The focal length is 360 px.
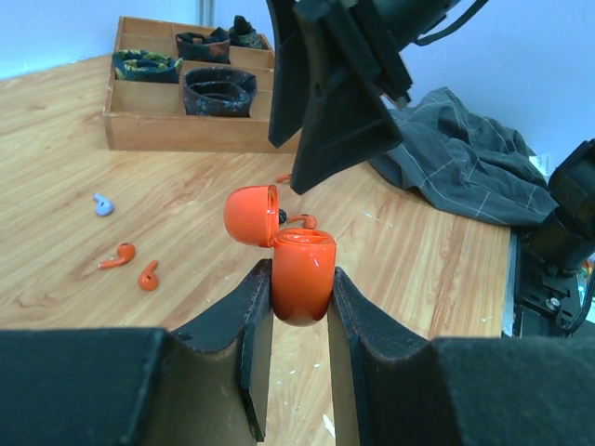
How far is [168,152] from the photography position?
1.510 ft

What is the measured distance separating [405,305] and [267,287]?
10.89 inches

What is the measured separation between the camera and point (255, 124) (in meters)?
0.470

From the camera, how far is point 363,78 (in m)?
0.191

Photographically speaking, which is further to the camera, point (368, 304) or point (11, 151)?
point (11, 151)

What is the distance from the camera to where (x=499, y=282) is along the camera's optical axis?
1.361ft

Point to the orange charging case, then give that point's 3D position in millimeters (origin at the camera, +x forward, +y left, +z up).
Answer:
(302, 265), at (109, 0, -12)

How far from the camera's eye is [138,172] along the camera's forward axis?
0.422 m

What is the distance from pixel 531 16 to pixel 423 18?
52.3 centimetres

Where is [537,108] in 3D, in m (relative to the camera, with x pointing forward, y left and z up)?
(0.638, -0.417, 0.210)

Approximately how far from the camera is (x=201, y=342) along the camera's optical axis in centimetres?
7.0

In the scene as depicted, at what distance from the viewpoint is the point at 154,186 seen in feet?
1.345

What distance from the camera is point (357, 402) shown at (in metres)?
0.055

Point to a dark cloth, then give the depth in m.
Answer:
(465, 163), 0.508 m

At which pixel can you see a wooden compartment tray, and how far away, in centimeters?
(168,133), 44.5 centimeters

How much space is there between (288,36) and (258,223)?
17.9 centimetres

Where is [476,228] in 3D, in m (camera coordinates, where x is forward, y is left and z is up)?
(0.482, -0.231, -0.002)

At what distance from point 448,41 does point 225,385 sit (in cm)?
73.1

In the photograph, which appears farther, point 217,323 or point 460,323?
point 460,323
